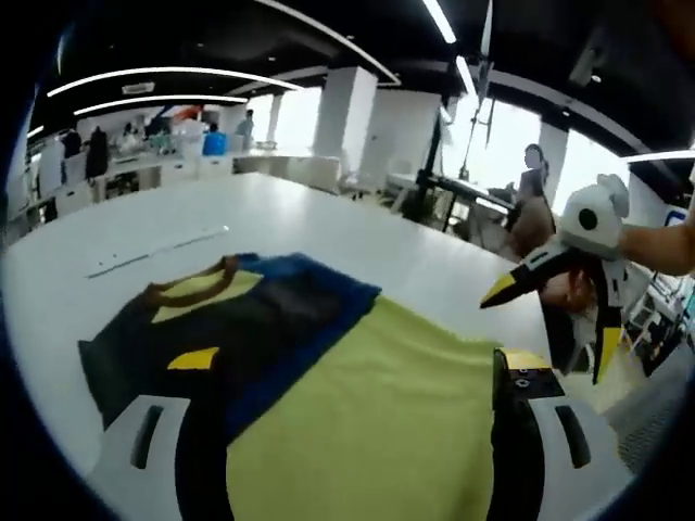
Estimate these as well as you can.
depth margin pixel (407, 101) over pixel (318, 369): 358.1 cm
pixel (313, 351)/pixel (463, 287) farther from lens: pixel (463, 287)
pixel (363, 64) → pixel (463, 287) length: 435.4 cm
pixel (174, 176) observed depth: 152.6 cm
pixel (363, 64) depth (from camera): 301.6 cm
